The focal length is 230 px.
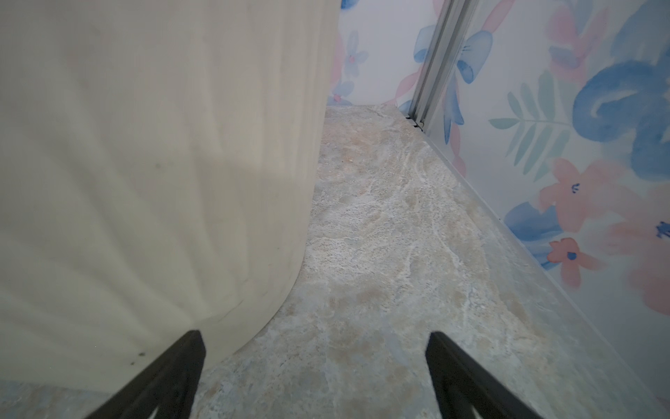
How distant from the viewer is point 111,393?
141mm

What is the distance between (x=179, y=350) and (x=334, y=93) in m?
0.413

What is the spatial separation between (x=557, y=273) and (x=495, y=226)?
0.279ft

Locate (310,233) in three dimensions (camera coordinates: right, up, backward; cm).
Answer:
(-1.0, -2.2, -23.3)

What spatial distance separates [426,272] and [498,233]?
0.357 ft

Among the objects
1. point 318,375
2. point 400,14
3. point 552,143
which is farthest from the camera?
point 400,14

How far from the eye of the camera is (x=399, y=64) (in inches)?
16.36

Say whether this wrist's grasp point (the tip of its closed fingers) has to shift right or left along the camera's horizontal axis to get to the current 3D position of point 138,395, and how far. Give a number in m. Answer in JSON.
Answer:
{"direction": "left", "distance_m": 0.051}

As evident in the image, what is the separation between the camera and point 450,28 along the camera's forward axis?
1.224 feet

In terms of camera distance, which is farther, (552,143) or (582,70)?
(552,143)

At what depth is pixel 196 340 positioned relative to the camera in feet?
0.299

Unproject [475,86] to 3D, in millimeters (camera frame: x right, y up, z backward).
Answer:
(237, 175, -358)

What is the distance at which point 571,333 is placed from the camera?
19.0 cm

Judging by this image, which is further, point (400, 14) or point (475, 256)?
point (400, 14)

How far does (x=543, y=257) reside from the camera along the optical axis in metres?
0.277

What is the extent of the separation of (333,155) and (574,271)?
0.964 feet

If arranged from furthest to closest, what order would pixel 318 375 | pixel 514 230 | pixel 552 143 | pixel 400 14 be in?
pixel 400 14
pixel 514 230
pixel 552 143
pixel 318 375

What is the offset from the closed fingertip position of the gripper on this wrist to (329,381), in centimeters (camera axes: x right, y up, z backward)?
(0.6, -5.6, -6.0)

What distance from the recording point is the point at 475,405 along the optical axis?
6.8 cm

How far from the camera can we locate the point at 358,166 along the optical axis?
314 mm

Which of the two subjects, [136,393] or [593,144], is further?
[593,144]

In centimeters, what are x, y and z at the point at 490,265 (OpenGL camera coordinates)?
(16.5, -5.1, -22.7)

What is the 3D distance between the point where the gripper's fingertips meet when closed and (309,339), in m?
0.085

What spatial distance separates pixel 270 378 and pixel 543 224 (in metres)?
0.332

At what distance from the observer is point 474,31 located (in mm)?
350

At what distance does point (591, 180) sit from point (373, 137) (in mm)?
242

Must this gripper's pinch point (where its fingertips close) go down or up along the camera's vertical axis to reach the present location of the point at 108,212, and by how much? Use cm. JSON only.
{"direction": "up", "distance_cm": 5.0}
